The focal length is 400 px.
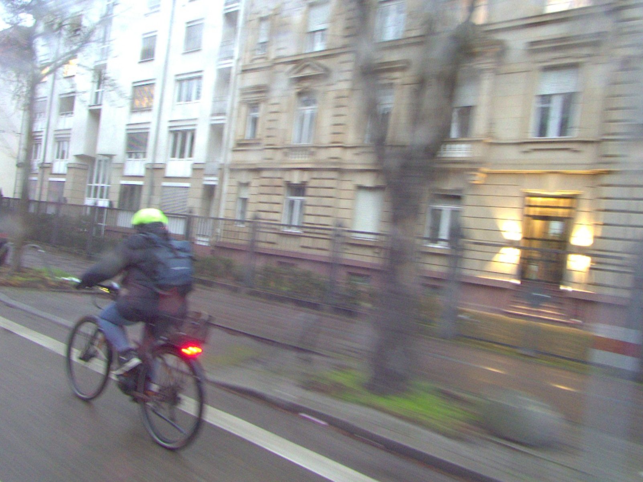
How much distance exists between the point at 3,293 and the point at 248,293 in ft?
17.0

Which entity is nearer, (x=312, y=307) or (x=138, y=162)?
(x=312, y=307)

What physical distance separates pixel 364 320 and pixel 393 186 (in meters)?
5.03

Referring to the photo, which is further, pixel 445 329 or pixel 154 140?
pixel 154 140

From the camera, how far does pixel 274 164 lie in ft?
57.2

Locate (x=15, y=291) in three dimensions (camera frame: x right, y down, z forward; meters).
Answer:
(-6.08, 0.97, 7.59)

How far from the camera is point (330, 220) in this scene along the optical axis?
16051 mm

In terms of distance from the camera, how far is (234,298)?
9803 millimetres

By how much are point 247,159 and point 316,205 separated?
457 cm

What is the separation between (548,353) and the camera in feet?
24.1

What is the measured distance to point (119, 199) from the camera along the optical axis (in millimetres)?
23156

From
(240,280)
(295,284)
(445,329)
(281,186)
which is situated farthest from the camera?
(281,186)

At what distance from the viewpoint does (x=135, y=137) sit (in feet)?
80.2

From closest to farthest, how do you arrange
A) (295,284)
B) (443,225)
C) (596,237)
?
(295,284) < (596,237) < (443,225)

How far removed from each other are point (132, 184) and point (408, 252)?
870 inches

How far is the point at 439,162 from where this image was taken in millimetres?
4583

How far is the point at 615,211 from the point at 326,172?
955 centimetres

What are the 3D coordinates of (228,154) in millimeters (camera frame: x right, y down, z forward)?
(-4563, -4087, 19270)

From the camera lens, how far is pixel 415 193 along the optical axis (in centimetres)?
430

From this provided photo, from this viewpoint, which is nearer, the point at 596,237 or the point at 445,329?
the point at 445,329

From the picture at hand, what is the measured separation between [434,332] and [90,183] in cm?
2592

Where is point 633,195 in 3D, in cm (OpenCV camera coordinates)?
(873, -123, 1155)

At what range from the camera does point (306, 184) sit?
16942mm
